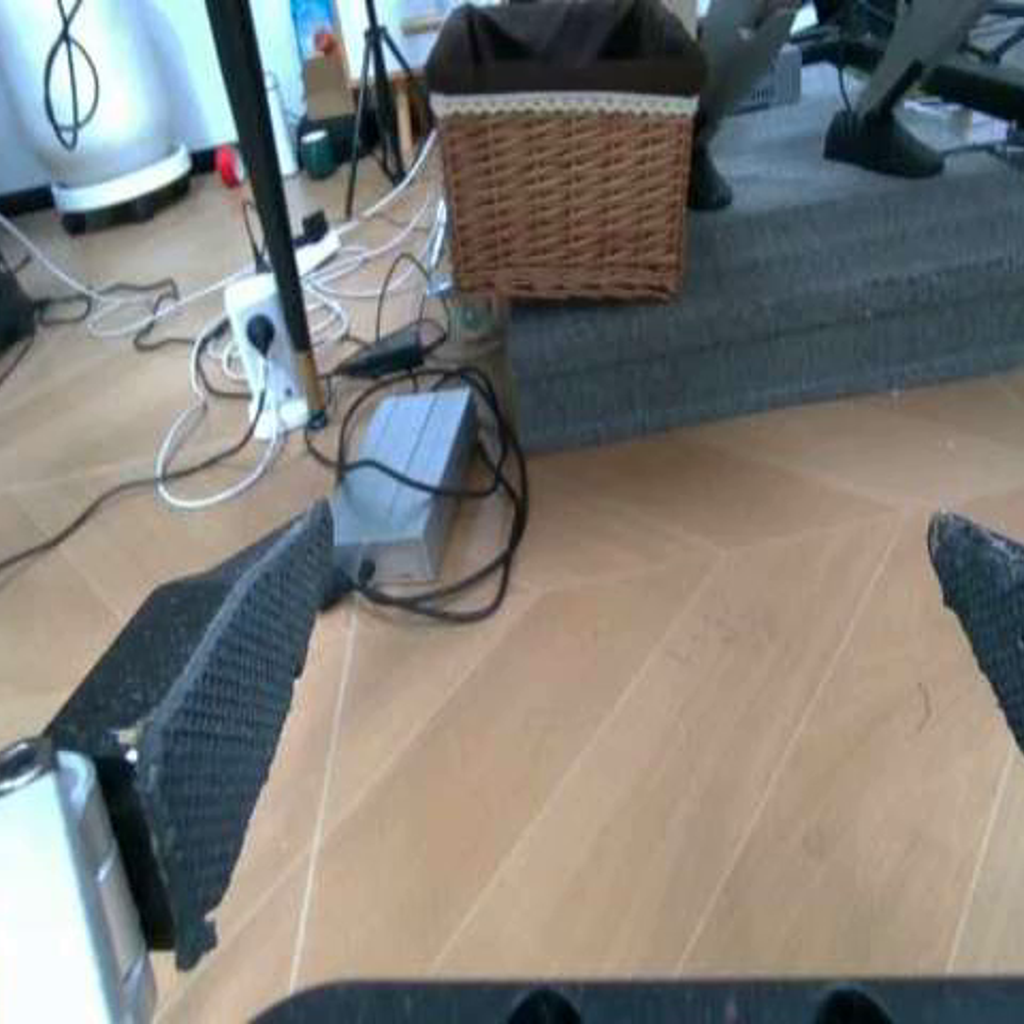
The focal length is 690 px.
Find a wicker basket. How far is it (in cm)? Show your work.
Pixel: (566, 182)
Endpoints: (449, 193), (685, 198)
Size in the image = √((685 − 449)² + (198 − 193)²) = 236 px
Physical size ≈ 28.6 cm
Depth = focal length × physical size / size in the image = 690 × 28.6 / 236 = 83.6 cm
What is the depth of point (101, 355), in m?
1.38
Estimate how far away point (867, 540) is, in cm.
71.7
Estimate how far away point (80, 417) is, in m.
1.19
